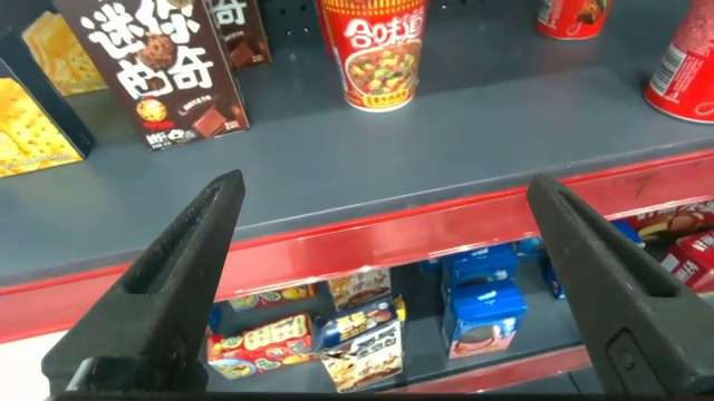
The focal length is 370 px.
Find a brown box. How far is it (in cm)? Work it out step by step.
Location: (150, 42)
Edge pixels: (106, 82), (217, 39)
Size in pixels = √((217 − 106)² + (82 − 39)²) = 119 px
Real size ≈ 8.7 cm
Distance = focal length × real size ÷ size in pixels = 370 × 8.7 ÷ 119 = 27.1 cm
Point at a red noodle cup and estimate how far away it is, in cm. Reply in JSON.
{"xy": [375, 27], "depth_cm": 25.8}
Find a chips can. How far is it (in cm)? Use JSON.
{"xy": [681, 88], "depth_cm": 26.1}
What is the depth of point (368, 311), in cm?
45.8
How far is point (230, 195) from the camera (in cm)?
11.4
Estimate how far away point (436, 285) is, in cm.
62.3
